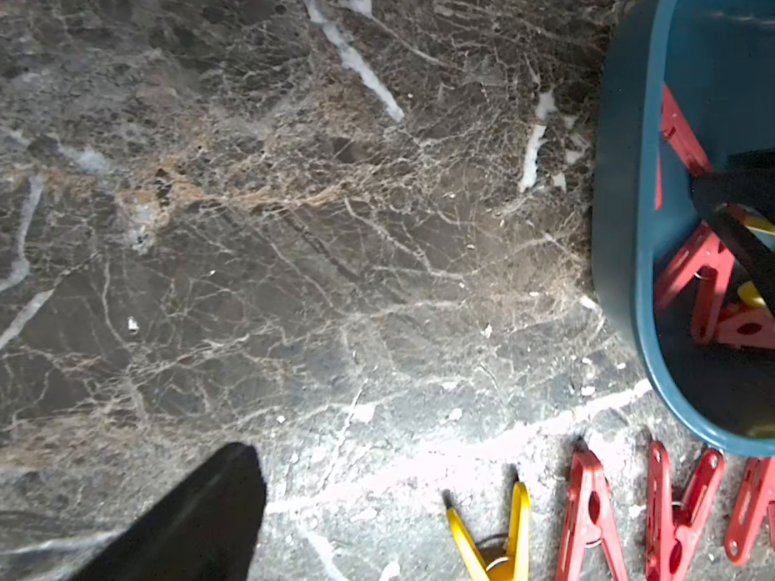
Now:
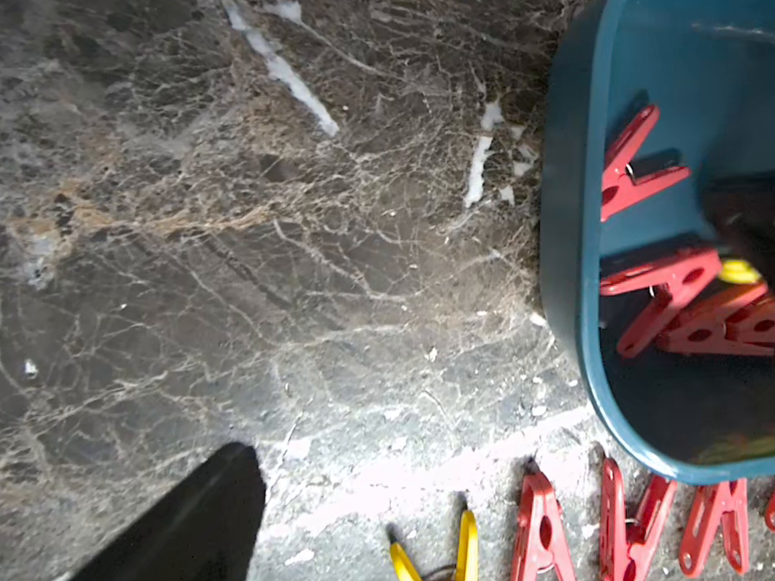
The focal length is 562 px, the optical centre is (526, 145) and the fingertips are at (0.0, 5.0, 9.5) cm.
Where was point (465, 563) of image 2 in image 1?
[517, 532]
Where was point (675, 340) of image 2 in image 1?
[724, 331]
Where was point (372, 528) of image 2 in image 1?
[430, 493]
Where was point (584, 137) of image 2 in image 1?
[639, 125]
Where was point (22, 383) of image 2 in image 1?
[125, 338]
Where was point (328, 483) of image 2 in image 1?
[390, 448]
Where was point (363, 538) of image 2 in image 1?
[422, 501]
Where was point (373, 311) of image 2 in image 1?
[433, 287]
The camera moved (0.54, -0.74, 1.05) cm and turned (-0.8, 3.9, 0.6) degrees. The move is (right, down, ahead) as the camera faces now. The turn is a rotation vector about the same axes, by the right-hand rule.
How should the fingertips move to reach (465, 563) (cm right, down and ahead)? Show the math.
Match in image 1: (517, 532)
Lens distortion: small
With the camera's turn undone = (517, 532) rotated by (0.8, -3.9, -0.6) degrees = (483, 522)
Disparity in y = 522 - 563 = -41 px
Pixels from centre = 522 - 145 = 377 px
Depth = (focal length * move down - pixels from centre * move ahead) / disparity = (562 * (-0.74) - 377 * 1.05) / (-41) = (-415.88 - 395.85) / (-41) = -811.73 / (-41) = 19.8 cm
Right of the camera: about -2.2 cm
Down from the camera: about 13.8 cm
Offset = (right, down, depth) - fingertips = (-2.2, 13.8, 19.8) - (0.0, 5.0, 9.5) = (-2.2, 8.8, 10.3) cm
Between the fingers? no
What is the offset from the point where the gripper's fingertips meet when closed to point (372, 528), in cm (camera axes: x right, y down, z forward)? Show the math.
Match in image 1: (430, 493)
Lens distortion: small
With the camera's turn undone = (430, 493) rotated by (0.8, -3.9, -0.6) degrees = (395, 488)
Disparity in y = 488 - 528 = -40 px
Pixels from centre = 488 - 145 = 343 px
Depth = (focal length * move down - pixels from centre * move ahead) / disparity = (562 * (-0.74) - 343 * 1.05) / (-40) = (-415.88 - 360.15) / (-40) = -776.03 / (-40) = 19.4 cm
Right of the camera: about -5.3 cm
Down from the camera: about 12.4 cm
Offset = (right, down, depth) - fingertips = (-5.3, 12.4, 19.4) - (0.0, 5.0, 9.5) = (-5.3, 7.4, 9.9) cm
Between the fingers? no
